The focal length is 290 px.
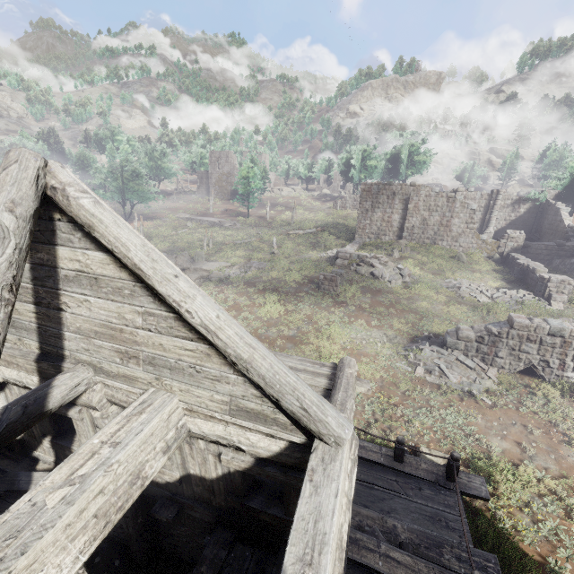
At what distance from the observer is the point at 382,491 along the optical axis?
6305mm

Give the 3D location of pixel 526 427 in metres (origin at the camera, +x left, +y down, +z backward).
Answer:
(-8.41, 4.92, -10.05)

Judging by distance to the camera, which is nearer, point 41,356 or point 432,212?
point 41,356

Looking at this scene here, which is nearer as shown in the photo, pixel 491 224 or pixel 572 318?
pixel 572 318

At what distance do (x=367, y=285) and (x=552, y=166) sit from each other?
79570 millimetres

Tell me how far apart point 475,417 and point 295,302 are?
10391 mm

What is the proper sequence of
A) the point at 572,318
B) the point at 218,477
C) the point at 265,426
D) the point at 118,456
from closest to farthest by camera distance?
the point at 118,456, the point at 265,426, the point at 218,477, the point at 572,318

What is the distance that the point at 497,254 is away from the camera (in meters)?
28.0

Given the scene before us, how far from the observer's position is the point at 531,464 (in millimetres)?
8719

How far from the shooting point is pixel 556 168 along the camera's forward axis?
67.4m

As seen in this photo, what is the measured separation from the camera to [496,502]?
305 inches

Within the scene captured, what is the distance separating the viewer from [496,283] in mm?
22656

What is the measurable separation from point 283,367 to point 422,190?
102ft

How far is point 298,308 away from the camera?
17.5 meters

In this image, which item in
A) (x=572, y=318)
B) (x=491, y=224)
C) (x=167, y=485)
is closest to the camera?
(x=167, y=485)

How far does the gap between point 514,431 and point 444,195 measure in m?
24.8

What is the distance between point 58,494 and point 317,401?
2.80 m

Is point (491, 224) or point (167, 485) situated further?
point (491, 224)

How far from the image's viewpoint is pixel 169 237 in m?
39.3

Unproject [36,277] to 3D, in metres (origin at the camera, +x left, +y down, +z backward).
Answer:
(3.94, -0.15, -4.51)

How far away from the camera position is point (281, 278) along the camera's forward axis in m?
21.0

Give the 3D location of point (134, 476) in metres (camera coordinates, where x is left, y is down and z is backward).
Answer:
(1.86, 2.32, -3.51)

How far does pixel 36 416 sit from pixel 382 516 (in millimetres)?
6385
